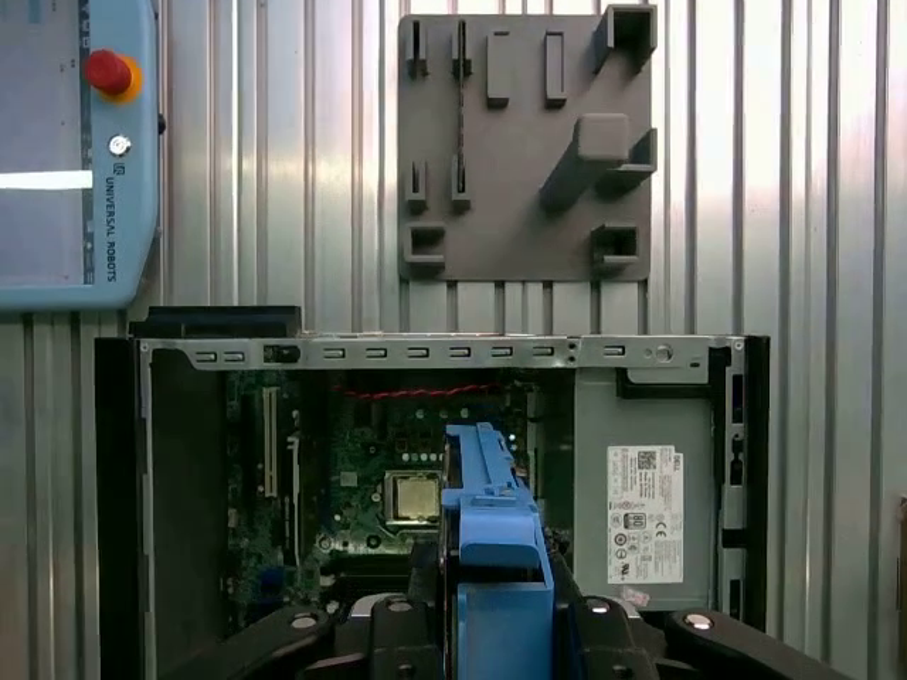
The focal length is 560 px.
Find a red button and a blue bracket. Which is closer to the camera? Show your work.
Red button: pixel (108, 74), depth ≈ 40.1 cm
Blue bracket: pixel (505, 615), depth ≈ 12.4 cm
Compare the depths: 12.4 < 40.1
Closer to the camera: blue bracket
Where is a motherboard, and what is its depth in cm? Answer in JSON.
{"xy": [335, 473], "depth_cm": 45.3}
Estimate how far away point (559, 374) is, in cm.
36.3
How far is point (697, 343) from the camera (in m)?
0.296
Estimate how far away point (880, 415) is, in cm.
46.6
